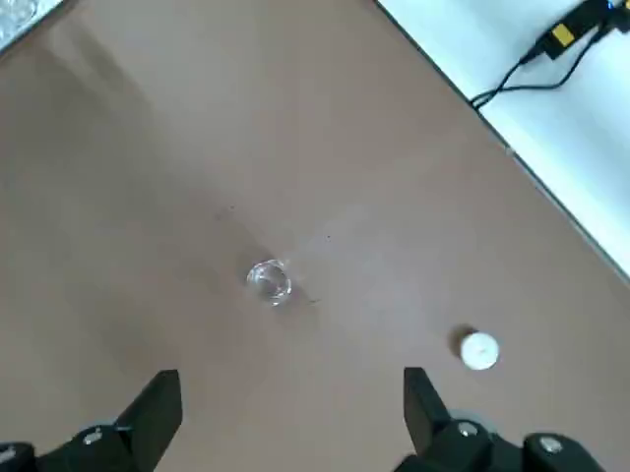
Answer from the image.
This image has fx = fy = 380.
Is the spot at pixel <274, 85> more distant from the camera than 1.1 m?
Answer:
No
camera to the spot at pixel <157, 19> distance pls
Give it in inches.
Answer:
24 in
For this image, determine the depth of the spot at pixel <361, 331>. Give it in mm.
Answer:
577 mm
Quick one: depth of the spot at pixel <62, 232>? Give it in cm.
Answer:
60 cm
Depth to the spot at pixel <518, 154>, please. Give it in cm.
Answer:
60 cm
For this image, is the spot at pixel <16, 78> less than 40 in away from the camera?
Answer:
Yes
